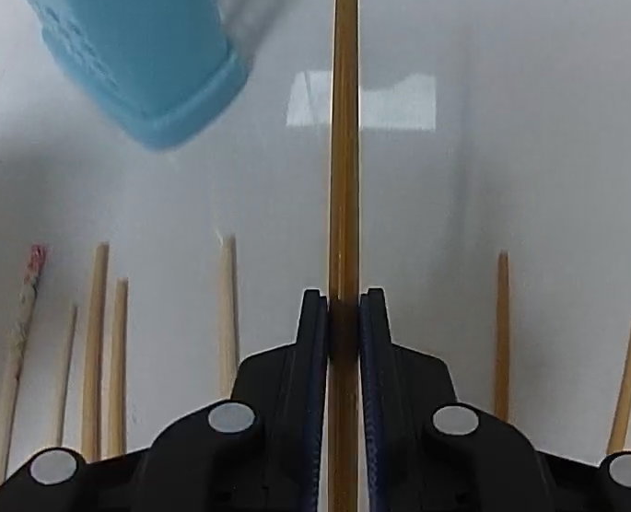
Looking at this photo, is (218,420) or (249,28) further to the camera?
(249,28)

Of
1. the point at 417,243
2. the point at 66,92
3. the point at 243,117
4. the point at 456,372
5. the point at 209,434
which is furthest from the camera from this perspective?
the point at 66,92

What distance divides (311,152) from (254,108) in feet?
0.152

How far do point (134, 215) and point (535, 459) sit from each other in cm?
25.7

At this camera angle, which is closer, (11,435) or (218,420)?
(218,420)

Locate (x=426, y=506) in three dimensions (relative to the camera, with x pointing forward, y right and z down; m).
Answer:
(0.073, 0.015, 0.035)

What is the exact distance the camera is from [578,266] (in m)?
0.249

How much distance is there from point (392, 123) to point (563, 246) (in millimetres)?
110

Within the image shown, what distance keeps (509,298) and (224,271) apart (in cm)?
13.4

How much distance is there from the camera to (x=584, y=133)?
0.276 metres

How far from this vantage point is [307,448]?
0.274 feet

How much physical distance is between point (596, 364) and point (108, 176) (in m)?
0.269

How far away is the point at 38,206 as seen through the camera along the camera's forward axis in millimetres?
302

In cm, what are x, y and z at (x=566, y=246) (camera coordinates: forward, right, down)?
(25.4, 12.0, -0.2)

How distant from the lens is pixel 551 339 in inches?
9.36

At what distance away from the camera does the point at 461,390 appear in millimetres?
235

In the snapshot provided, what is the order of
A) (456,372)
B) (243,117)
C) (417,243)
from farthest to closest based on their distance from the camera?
(243,117) → (417,243) → (456,372)

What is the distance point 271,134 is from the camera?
0.300 metres

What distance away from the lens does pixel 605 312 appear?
23.8 centimetres

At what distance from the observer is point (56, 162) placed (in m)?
0.313

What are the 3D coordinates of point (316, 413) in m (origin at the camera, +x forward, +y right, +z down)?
(0.091, 0.000, 0.026)

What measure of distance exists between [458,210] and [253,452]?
0.210 meters

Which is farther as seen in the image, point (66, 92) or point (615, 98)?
point (66, 92)
